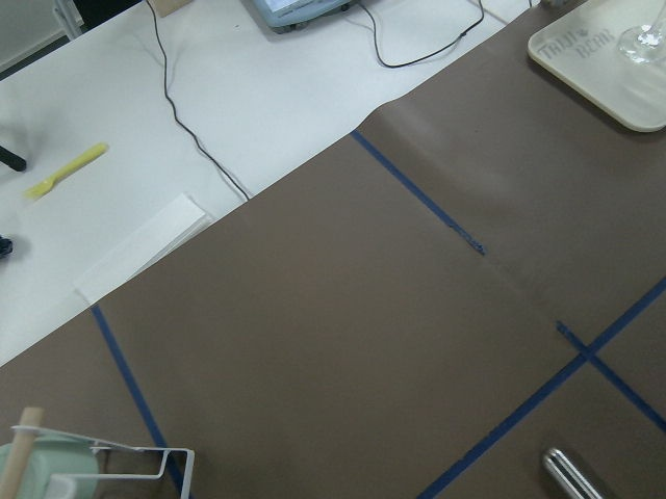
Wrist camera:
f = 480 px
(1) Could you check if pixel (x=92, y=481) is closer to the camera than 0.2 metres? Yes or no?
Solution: no
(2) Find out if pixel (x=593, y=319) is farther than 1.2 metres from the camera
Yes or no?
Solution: no
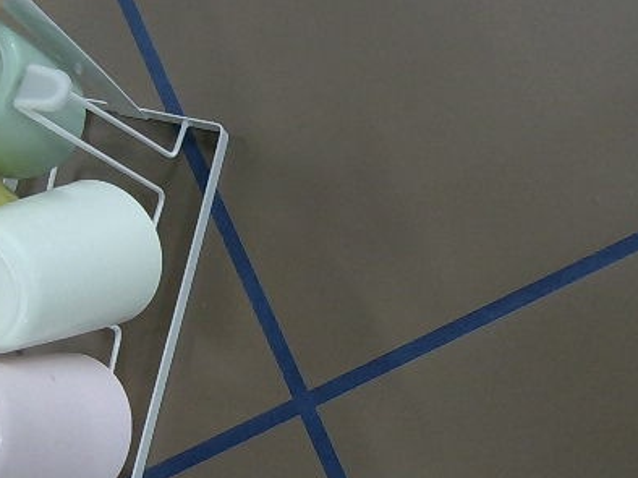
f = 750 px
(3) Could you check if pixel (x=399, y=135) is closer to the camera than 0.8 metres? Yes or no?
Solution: yes
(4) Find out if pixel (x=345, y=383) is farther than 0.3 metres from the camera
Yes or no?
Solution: yes
